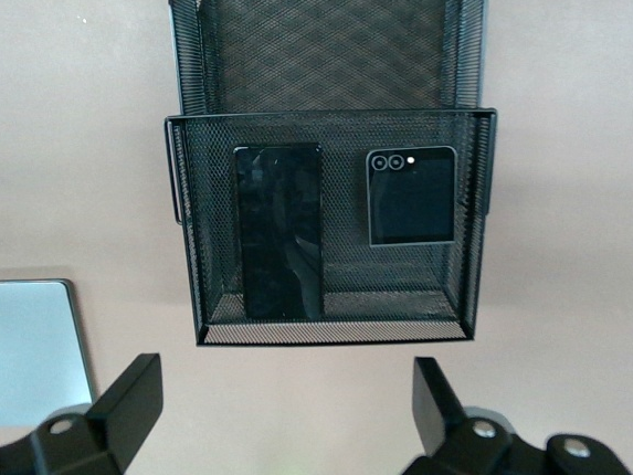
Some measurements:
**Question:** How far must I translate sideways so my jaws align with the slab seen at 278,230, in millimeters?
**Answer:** Around 22 millimeters to the left.

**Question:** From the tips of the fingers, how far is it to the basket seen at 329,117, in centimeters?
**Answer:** The basket seen at 329,117 is 22.4 centimeters away.

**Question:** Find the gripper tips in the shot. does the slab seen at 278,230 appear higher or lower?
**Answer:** The slab seen at 278,230 is higher in the shot.

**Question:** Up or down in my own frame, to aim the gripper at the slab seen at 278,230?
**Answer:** To aim directly at the slab seen at 278,230, the end effector must shift, in its own frame, up.

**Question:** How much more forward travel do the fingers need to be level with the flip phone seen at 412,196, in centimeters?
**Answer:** Still 19.0 centimeters.

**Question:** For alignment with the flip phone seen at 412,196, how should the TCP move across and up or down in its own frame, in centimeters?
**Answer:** It's 8.8 centimeters to the right and 5.1 centimeters up.

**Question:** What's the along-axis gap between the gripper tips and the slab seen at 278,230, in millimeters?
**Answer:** 200 millimeters forward.

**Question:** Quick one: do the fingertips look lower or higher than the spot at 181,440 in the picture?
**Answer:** In the picture, the fingertips appear higher than the spot at 181,440.

